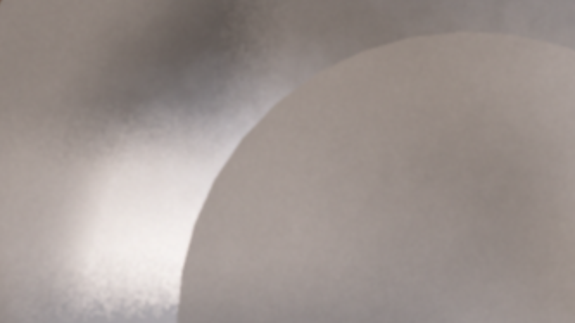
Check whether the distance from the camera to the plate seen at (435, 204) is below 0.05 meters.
No
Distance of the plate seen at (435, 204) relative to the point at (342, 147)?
0.017 meters
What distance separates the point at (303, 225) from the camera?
0.114 meters
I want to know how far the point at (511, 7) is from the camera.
0.105 meters
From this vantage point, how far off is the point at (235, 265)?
0.116 meters
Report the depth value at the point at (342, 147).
0.113 meters
